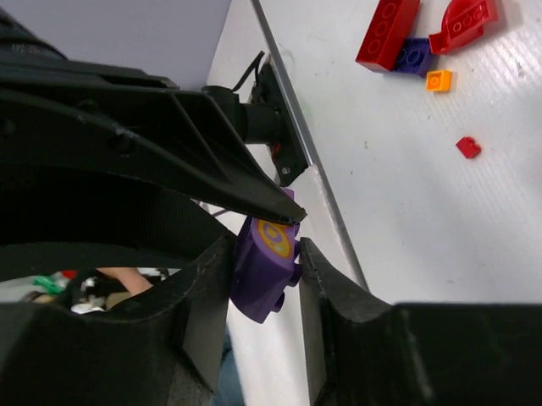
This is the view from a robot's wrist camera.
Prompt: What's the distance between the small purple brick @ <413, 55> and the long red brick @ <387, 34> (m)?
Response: 0.030 m

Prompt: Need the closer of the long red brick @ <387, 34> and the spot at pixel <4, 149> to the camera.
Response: The spot at pixel <4, 149>

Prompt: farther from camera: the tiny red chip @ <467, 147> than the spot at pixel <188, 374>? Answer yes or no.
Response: Yes

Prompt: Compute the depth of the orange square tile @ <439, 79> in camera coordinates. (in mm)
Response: 277 mm

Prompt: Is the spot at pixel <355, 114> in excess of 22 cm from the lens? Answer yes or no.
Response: Yes

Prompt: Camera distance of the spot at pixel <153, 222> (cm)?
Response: 15.7 cm

